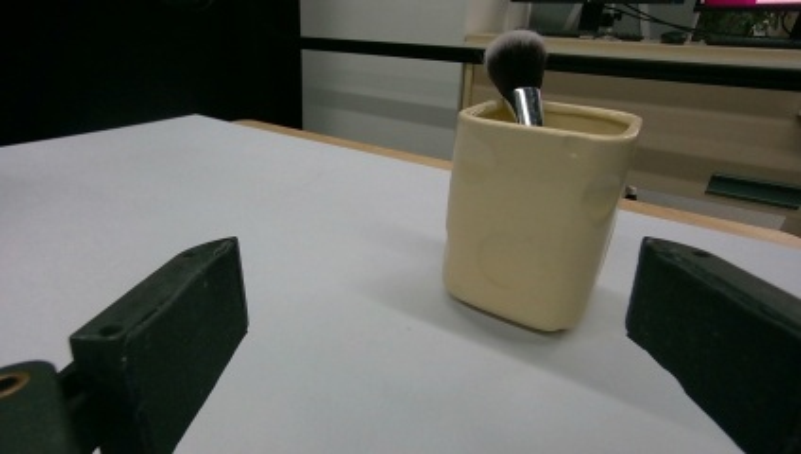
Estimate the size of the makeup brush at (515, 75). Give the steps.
True size ≈ 4.6 cm
Endpoints: (515, 31), (515, 112)
Apparent size = 112 − 31 = 81 px
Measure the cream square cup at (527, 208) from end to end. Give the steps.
True size ≈ 12.8 cm
Endpoints: (501, 316), (554, 103)
Apparent size = √((554 − 501)² + (316 − 103)²) = 219 px
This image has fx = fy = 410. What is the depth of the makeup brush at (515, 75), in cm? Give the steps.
Distance = focal length × true size / apparent size = 410 × 4.6 / 81 = 23.3 cm
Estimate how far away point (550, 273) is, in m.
0.196
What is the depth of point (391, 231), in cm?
32.4
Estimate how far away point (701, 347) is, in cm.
6.5
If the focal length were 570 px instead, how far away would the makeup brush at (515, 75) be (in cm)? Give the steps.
Distance = focal length × true size / apparent size = 570 × 4.6 / 81 = 32.4 cm
